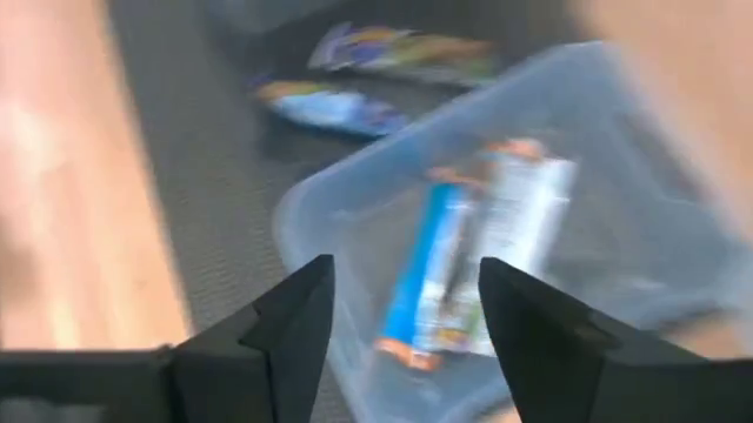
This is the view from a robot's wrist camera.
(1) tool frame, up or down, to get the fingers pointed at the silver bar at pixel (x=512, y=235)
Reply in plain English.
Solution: The gripper should go down.
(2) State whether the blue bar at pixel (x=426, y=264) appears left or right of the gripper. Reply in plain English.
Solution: Right, that's it.
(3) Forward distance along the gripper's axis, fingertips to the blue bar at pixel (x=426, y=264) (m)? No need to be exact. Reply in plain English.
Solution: About 0.11m along the axis.
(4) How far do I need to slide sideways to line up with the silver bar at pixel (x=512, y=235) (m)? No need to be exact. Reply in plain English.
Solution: For the silver bar at pixel (x=512, y=235): 0.07m right.
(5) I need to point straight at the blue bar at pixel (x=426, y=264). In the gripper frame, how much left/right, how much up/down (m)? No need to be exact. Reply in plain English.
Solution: Go 0.02m right and 0.06m down.
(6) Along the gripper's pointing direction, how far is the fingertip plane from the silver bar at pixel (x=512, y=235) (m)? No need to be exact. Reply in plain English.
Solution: 0.12m from the fingertips.
